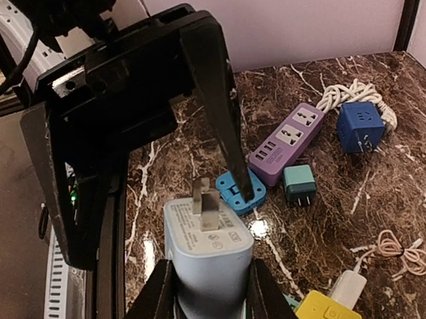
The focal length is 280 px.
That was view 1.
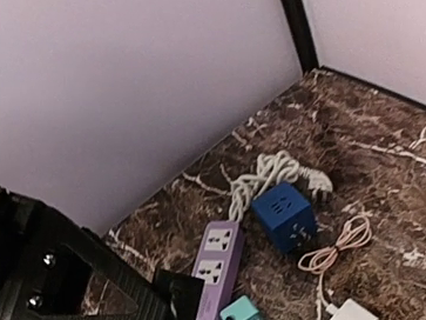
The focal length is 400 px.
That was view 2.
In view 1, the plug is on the right.
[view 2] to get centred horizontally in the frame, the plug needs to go left.
